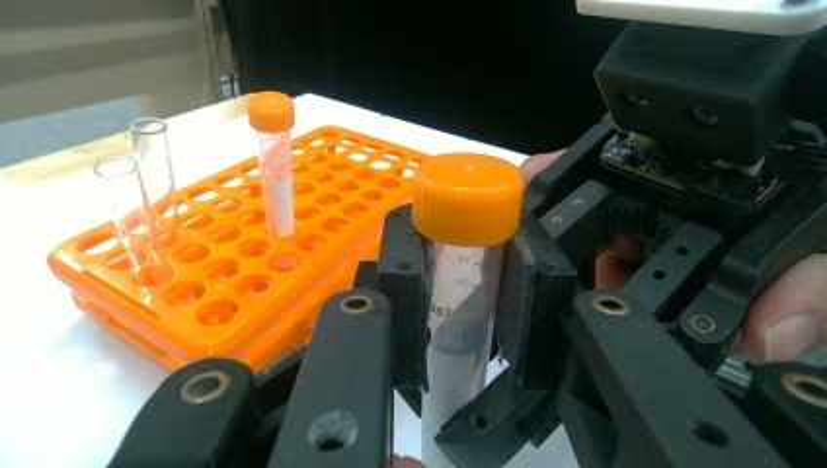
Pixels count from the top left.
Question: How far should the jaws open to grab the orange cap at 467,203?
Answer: ~2.2 centimeters.

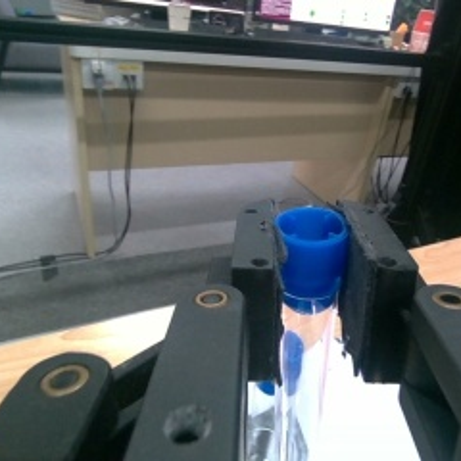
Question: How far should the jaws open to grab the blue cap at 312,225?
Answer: ~1.3 centimeters.

